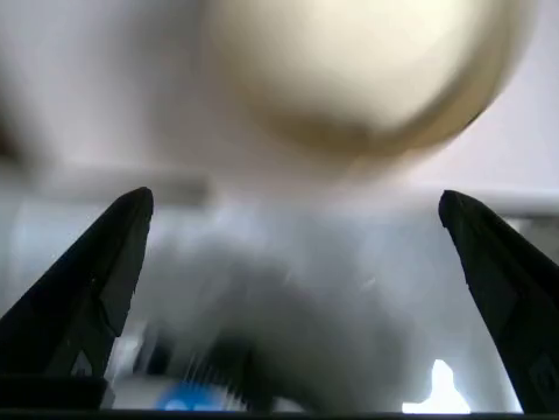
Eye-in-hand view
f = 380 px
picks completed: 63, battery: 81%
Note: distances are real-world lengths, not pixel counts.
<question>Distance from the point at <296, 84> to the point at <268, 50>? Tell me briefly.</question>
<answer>Approximately 3.0cm.</answer>
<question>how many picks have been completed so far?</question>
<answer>63 picks</answer>
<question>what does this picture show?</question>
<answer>A blurry gripper-camera view with two black fingers at the sides, a pale round object with a tan rim on a whitish surface at the top, and a grey area below.</answer>
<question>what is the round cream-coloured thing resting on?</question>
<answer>It looks to be on a whitish surface.</answer>
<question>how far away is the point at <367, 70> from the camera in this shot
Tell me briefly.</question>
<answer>It's about 23.5cm away.</answer>
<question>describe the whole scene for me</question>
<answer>Two dark gripper fingers come in from the left and right, with nothing clearly held between them. Behind them, a blurry cream round object with a tan edge sits on a pale surface, above a shiny grey area. Along the bottom there are dark blurry shapes, a spot of blue and a bright white glare.</answer>
